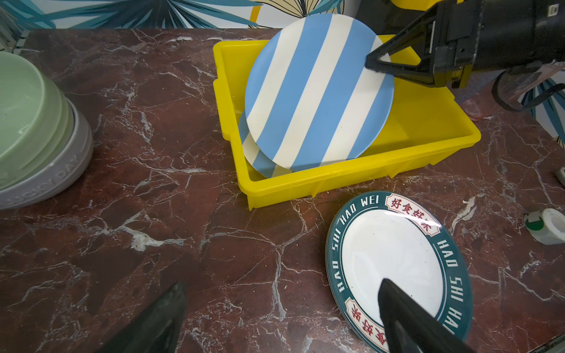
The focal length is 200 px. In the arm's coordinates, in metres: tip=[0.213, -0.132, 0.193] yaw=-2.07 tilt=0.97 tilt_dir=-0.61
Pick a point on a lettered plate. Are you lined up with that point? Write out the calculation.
Lettered plate: pixel (389, 239)
Where the gripper would land if lowered straight down: (256, 290)
Gap right in the image ≈ 0.201 m
Gap up in the image ≈ 0.064 m
Image right, in the arm's axes = (cos(yaw), sin(yaw)) = (cos(-2.07), sin(-2.07)) = (-0.479, -0.878)
Image up, in the arm's axes = (-sin(yaw), cos(yaw)) = (0.878, -0.479)
Move = gap right × image right + gap up × image up = 0.201 × (-0.479, -0.878) + 0.064 × (0.878, -0.479) = (-0.040, -0.207) m
Goal = tip + move = (0.213, -0.132) + (-0.040, -0.207) = (0.173, -0.339) m
Length of the move = √((-0.040)² + (-0.207)²) = 0.211 m
Lined up (within 0.02 m)? 0.211 ≥ 0.02, so no
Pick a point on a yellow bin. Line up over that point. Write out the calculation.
Yellow bin: pixel (428, 129)
Where the gripper would land if lowered straight down: (256, 290)
Gap right in the image ≈ 0.298 m
Gap up in the image ≈ 0.242 m
Image right, in the arm's axes = (cos(yaw), sin(yaw)) = (cos(-2.07), sin(-2.07)) = (-0.479, -0.878)
Image up, in the arm's axes = (-sin(yaw), cos(yaw)) = (0.878, -0.479)
Move = gap right × image right + gap up × image up = 0.298 × (-0.479, -0.878) + 0.242 × (0.878, -0.479) = (0.070, -0.378) m
Goal = tip + move = (0.213, -0.132) + (0.070, -0.378) = (0.283, -0.510) m
Length of the move = √(0.070² + (-0.378)²) = 0.384 m
Lined up already (within 0.02 m)? 0.384 ≥ 0.02, so no
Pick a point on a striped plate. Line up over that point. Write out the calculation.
Striped plate: pixel (318, 102)
Where the gripper would land if lowered straight down: (256, 290)
Gap right in the image ≈ 0.067 m
Gap up in the image ≈ 0.214 m
Image right, in the arm's axes = (cos(yaw), sin(yaw)) = (cos(-2.07), sin(-2.07)) = (-0.479, -0.878)
Image up, in the arm's axes = (-sin(yaw), cos(yaw)) = (0.878, -0.479)
Move = gap right × image right + gap up × image up = 0.067 × (-0.479, -0.878) + 0.214 × (0.878, -0.479) = (0.156, -0.161) m
Goal = tip + move = (0.213, -0.132) + (0.156, -0.161) = (0.369, -0.293) m
Length of the move = √(0.156² + (-0.161)²) = 0.224 m
Lined up already (within 0.02 m)? 0.224 ≥ 0.02, so no
